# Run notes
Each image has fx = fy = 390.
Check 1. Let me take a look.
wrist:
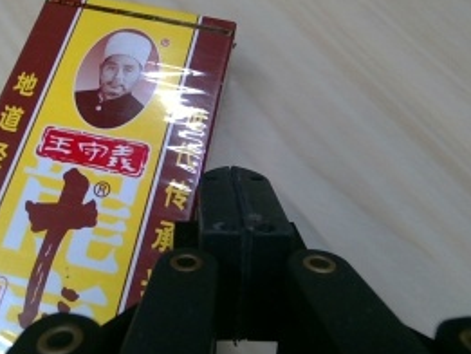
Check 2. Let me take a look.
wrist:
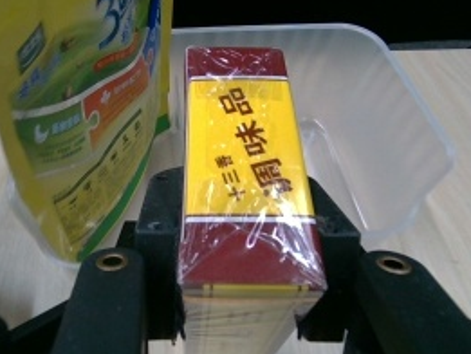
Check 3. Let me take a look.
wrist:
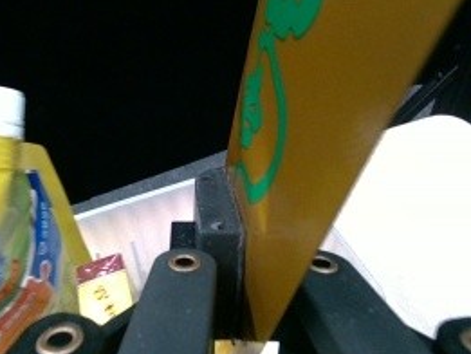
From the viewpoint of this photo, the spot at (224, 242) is 7.9 cm away.
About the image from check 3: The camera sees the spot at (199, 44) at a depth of 87.1 cm.
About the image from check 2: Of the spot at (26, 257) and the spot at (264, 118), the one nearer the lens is the spot at (264, 118).
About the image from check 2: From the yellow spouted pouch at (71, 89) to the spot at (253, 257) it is 12.6 cm.
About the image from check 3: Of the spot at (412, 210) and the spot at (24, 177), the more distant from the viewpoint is the spot at (412, 210).
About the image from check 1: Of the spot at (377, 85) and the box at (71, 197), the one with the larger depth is the spot at (377, 85).
